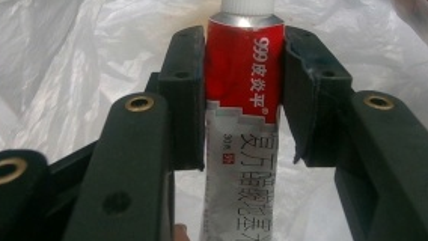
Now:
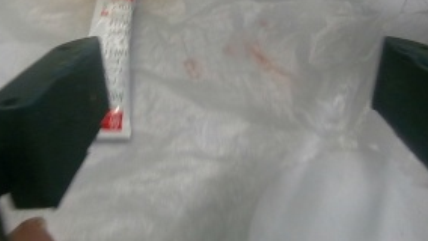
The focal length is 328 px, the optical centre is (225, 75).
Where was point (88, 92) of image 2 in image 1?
on the gripper
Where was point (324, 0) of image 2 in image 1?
[372, 64]
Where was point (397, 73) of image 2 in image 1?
on the gripper
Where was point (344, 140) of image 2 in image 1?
hidden
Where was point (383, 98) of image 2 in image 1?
on the gripper
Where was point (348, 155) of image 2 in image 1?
hidden
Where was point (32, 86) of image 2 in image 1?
on the gripper
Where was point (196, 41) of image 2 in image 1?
hidden
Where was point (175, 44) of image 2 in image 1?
hidden
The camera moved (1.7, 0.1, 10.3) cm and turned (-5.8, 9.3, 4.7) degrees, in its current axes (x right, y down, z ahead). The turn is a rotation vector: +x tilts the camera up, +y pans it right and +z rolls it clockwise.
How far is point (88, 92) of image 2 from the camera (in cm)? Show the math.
Same point in image 1: it moves with the camera, so can't triangulate
Depth by eye: about 8.8 cm
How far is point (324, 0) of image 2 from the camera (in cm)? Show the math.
Same point in image 1: (372, 64)
Lens distortion: small
Without the rotation = (372, 64) rotated by (5.8, -9.3, -4.7) degrees = (310, 23)
Disparity in y = 23 - 0 = 23 px
Pixels from centre = 23 - 75 = -52 px
Depth = (focal length * move down - pixels from centre * move ahead) / disparity = (328 * 0.1 - (-52) * 10.3) / 23 = (32.8 - (-535.6)) / 23 = 568.4 / 23 = 24.7 cm
